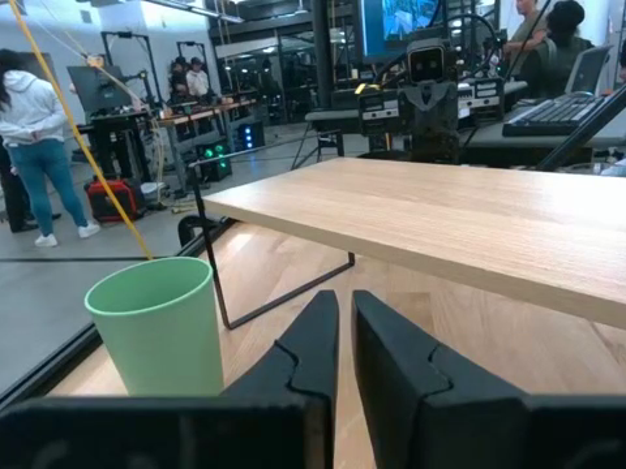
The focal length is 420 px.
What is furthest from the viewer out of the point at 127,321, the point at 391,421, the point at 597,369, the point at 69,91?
the point at 69,91

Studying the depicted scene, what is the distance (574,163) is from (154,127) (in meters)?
4.445

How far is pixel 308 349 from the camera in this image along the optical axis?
0.071 m

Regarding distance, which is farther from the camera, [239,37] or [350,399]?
[239,37]

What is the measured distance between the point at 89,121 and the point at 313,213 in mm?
4699

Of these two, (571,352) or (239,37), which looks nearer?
(571,352)

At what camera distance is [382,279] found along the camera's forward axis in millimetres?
527

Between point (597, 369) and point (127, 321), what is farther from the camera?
point (597, 369)

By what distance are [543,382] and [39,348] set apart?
95.35 inches

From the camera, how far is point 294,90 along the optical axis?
4.682 metres

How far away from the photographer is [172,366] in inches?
10.88

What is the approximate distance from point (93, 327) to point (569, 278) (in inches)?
18.19

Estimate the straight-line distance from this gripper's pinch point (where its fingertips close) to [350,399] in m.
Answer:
0.255

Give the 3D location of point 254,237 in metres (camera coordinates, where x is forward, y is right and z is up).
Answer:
(0.728, -0.101, -0.006)

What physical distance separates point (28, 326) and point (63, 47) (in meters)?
3.090

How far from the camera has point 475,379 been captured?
62 mm

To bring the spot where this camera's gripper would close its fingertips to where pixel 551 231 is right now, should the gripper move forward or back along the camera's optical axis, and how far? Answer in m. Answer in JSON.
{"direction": "forward", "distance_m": 0.126}

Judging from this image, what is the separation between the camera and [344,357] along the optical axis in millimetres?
389

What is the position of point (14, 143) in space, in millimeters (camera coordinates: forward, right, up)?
(3065, -2205, 670)

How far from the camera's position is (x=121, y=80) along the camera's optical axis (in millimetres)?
4256

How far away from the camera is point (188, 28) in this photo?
4.497 m

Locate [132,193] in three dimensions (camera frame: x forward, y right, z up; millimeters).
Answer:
(4285, -1851, 420)

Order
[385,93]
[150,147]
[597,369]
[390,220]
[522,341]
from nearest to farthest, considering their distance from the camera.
[390,220]
[597,369]
[522,341]
[385,93]
[150,147]

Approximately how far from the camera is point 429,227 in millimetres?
262

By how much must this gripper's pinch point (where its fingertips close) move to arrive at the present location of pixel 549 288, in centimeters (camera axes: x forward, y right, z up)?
(7.2, 9.3, -0.3)

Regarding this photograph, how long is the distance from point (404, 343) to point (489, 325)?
14.67 inches

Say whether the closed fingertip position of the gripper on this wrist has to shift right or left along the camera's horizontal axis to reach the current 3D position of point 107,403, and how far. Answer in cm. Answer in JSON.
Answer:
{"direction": "left", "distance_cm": 2.5}
